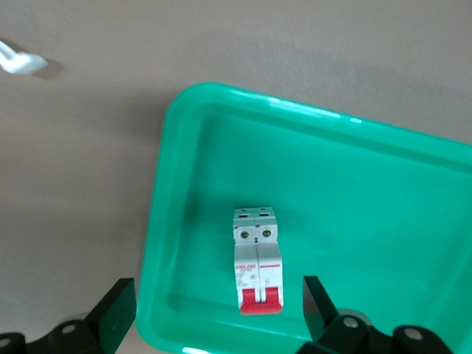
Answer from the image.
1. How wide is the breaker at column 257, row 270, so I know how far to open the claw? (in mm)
34
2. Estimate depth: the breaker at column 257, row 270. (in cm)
21.3
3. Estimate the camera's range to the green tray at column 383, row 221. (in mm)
268
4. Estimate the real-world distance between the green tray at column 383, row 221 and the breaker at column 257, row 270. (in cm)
13.7
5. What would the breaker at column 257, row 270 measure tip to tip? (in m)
0.088
